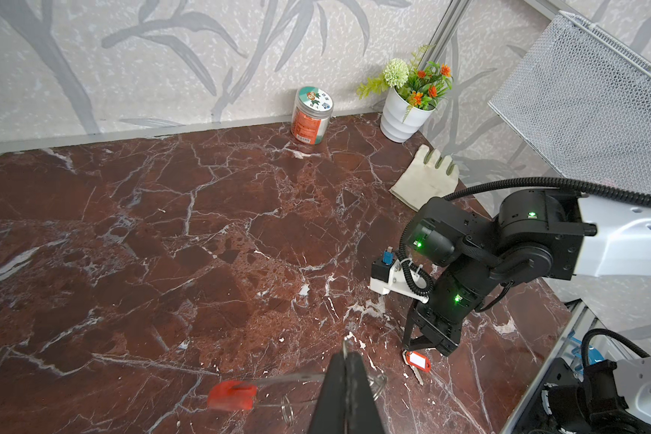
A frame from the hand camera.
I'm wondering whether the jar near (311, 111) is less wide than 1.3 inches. No
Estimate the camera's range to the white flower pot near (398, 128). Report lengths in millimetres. Seen from the camera, the white flower pot near (398, 128) lies at a depth of 683 millimetres.
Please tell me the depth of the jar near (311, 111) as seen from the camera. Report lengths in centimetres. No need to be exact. Measured from the camera, the jar near (311, 111) is 53 centimetres away.
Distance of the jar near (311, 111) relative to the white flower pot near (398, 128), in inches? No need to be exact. As the crow flies, the white flower pot near (398, 128) to the jar near (311, 111) is 10 inches.
